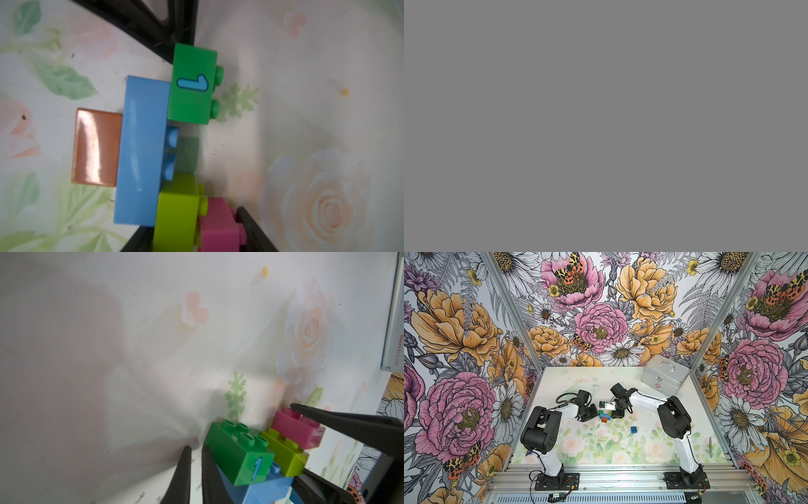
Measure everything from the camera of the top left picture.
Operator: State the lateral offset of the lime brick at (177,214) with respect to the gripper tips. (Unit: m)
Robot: 0.01 meters to the left
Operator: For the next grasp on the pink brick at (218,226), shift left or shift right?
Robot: Right
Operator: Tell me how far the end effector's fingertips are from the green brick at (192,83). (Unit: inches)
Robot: 3 inches
